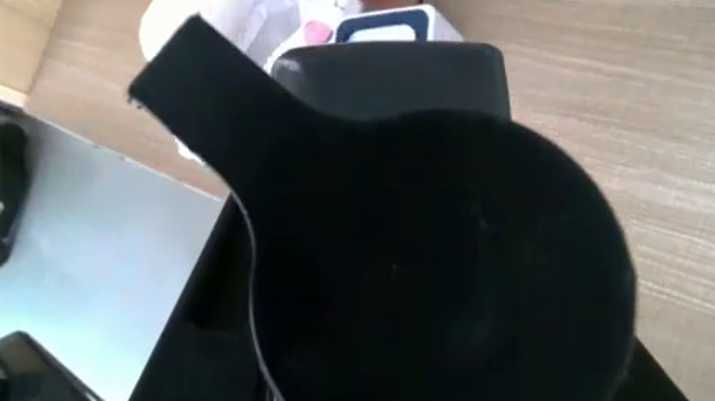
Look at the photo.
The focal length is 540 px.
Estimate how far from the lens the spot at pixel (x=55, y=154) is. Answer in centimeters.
Somewhere near 216.2 cm.
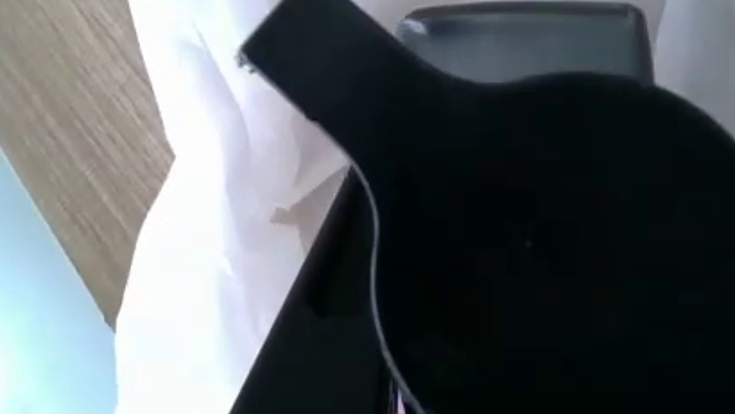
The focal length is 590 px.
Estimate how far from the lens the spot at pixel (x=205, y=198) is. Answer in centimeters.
Somewhere near 16.0 cm.
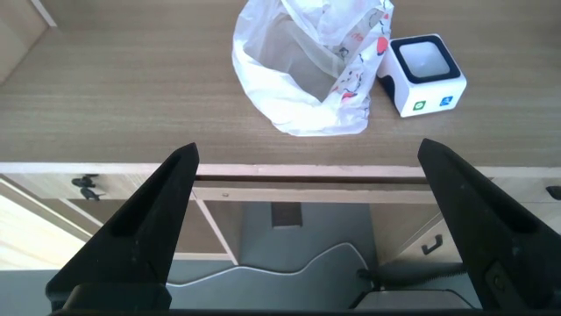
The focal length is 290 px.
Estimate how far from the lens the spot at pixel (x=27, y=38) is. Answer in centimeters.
Somewhere near 52.7 cm.
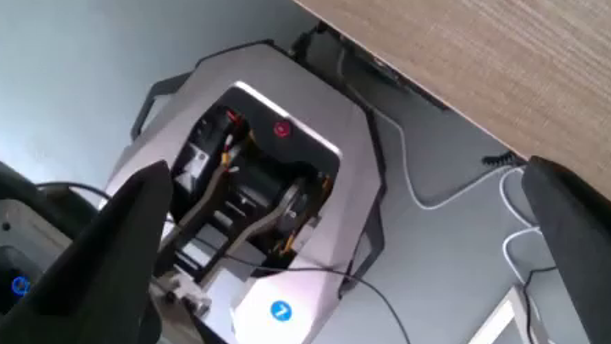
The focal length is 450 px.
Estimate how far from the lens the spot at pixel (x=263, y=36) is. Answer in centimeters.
Somewhere near 111.5 cm.
